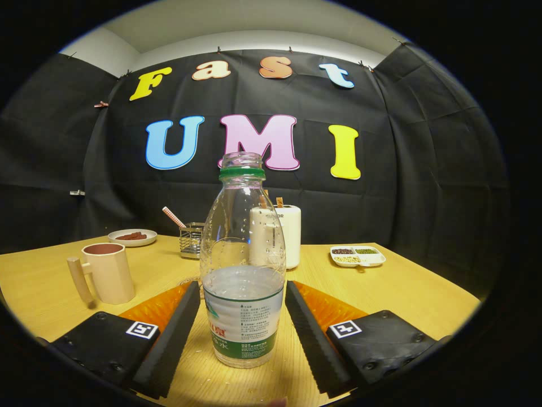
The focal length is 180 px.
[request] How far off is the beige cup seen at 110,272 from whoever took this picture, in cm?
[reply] 18.1 centimeters.
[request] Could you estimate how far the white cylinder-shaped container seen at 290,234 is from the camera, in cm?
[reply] Approximately 40.4 centimeters.
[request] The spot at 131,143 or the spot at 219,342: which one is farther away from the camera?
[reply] Farther: the spot at 131,143
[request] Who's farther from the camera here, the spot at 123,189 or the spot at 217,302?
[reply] The farther one is the spot at 123,189.
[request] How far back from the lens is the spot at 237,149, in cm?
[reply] The camera is 75.9 centimeters from the spot at 237,149.
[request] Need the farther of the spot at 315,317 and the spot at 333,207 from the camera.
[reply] The spot at 333,207 sits farther back.
